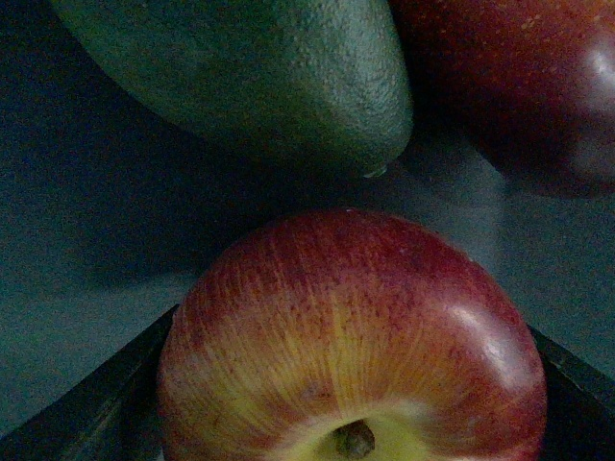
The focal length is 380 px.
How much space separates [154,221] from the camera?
0.375 ft

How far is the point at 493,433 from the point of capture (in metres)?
0.065

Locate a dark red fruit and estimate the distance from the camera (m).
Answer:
(519, 86), 0.076 m

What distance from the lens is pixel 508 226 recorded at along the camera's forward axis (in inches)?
5.24

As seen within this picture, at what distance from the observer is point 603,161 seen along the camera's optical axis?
8.0cm

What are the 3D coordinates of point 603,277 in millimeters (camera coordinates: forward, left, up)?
(142, -111, -16)

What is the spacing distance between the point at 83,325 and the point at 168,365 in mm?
63

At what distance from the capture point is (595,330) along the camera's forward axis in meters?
0.146

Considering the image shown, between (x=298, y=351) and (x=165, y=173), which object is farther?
(x=165, y=173)

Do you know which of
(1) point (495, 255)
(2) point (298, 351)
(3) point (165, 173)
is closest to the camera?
(2) point (298, 351)

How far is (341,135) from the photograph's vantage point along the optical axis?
0.076 m

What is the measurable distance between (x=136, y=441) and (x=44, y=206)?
0.073 meters

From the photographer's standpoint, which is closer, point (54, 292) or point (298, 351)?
point (298, 351)

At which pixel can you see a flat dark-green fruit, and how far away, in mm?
(260, 78), 66 mm

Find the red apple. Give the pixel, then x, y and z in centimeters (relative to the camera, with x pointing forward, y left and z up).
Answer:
(346, 327), at (6.1, -0.6, -1.5)

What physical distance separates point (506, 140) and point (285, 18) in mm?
56

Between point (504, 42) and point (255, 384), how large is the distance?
78 millimetres

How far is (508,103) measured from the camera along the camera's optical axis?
7.9cm

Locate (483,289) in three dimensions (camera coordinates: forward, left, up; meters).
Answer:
(0.068, -0.032, -0.010)

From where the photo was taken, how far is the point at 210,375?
63 millimetres
